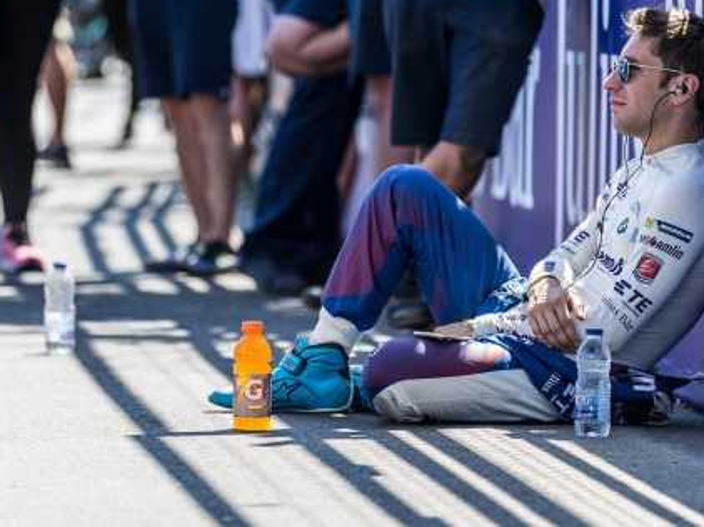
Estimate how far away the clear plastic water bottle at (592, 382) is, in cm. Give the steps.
Opposite edges: (592, 326), (591, 438)
Real size ≈ 26.4 cm
Apparent size = √((592 - 591)² + (438 - 326)²) = 112 px
Focal length ≈ 5140 px
Depth = focal length · real size / apparent size = 5140 · 26.4 / 112 = 1211.6 cm
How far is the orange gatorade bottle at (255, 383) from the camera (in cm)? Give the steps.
Opposite edges: (253, 320), (252, 432)
Real size ≈ 26.8 cm
Apparent size = √((253 - 252)² + (432 - 320)²) = 112 px
Depth = focal length · real size / apparent size = 5140 · 26.8 / 112 = 1229.9 cm
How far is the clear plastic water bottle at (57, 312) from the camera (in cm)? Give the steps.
Opposite edges: (59, 261), (59, 352)
Real size ≈ 27.1 cm
Apparent size = 352 - 261 = 91 px
Depth = focal length · real size / apparent size = 5140 · 27.1 / 91 = 1530.7 cm
